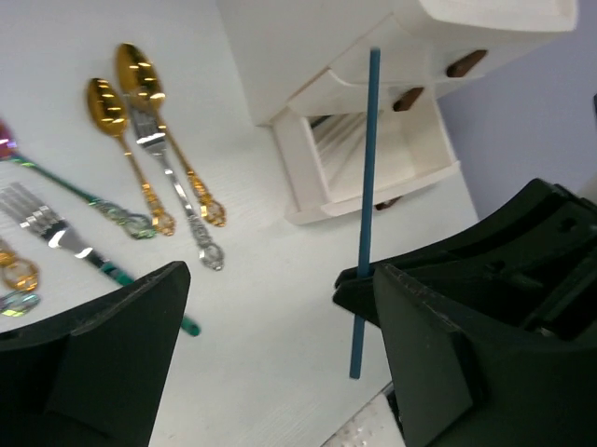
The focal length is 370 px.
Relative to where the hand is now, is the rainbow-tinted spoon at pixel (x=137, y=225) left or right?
left
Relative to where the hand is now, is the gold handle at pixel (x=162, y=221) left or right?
left
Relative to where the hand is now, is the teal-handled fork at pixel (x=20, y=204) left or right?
left
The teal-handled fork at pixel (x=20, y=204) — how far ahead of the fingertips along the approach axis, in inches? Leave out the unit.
5.2
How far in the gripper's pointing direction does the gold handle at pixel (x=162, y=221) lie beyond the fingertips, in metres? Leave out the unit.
0.162
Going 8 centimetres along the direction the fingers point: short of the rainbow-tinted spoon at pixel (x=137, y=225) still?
Yes.
